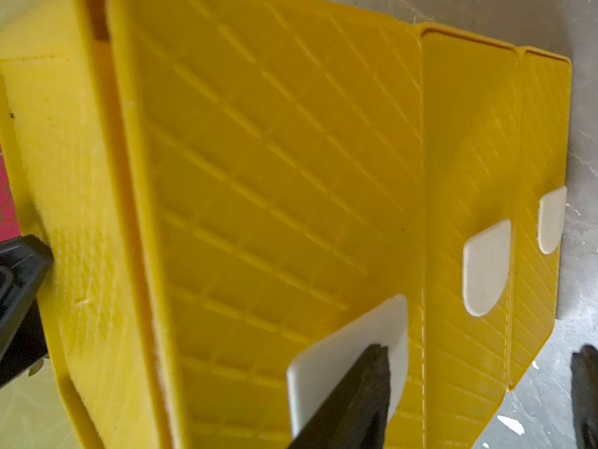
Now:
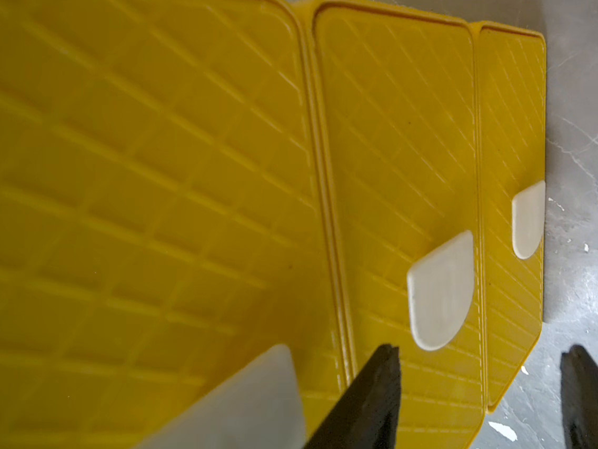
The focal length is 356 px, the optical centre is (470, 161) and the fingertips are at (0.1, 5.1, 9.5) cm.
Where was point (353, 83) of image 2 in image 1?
[436, 90]
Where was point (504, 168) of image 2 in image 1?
[534, 172]
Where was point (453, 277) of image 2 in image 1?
[494, 256]
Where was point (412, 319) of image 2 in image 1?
[464, 286]
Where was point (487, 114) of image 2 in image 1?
[524, 124]
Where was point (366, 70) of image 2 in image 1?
[445, 80]
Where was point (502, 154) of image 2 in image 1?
[533, 159]
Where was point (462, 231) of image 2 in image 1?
[503, 219]
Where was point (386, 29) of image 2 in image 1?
[462, 50]
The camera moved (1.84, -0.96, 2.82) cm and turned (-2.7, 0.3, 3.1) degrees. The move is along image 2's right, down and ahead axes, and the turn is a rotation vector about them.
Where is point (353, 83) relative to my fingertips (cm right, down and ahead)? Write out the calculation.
Match in image 1: (436, 90)
Lens distortion: small
Corrected for the turn = (436, 90) rotated by (2.7, -0.3, -3.1) degrees = (429, 74)
Shift in x = 429 - 353 = 76 px
Pixels from centre = 429 - 470 = -41 px
Depth = (focal length * move right - pixels from centre * move ahead) / shift = (356 * 1.84 - (-41) * 2.82) / 76 = (655.04 - (-115.62)) / 76 = 770.66 / 76 = 10.1 cm
Right of the camera = (x - centre x) * depth / focal length = (353 - 470) * 10.1 / 356 = -3.3 cm
Down from the camera = (y - centre y) * depth / focal length = (83 - 161) * 10.1 / 356 = -2.2 cm
From the fingertips = (right, down, depth) - fingertips = (-3.3, -2.2, 10.1) - (0.1, 5.1, 9.5) = (-3.4, -7.3, 0.6) cm
If I closed now, would that point be between the fingertips? no
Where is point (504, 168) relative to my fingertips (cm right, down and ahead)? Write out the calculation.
Match in image 1: (534, 172)
Lens distortion: small
Corrected for the turn = (534, 172) rotated by (2.7, -0.3, -3.1) degrees = (532, 152)
Shift in x = 532 - 504 = 28 px
Pixels from centre = 532 - 470 = 62 px
Depth = (focal length * move right - pixels from centre * move ahead) / shift = (356 * 1.84 - 62 * 2.82) / 28 = (655.04 - 174.84) / 28 = 480.2 / 28 = 17.1 cm
Right of the camera = (x - centre x) * depth / focal length = (504 - 470) * 17.1 / 356 = 1.6 cm
Down from the camera = (y - centre y) * depth / focal length = (168 - 161) * 17.1 / 356 = 0.3 cm
From the fingertips = (right, down, depth) - fingertips = (1.6, 0.3, 17.1) - (0.1, 5.1, 9.5) = (1.5, -4.8, 7.6) cm
If I closed now, would that point be between the fingertips? no
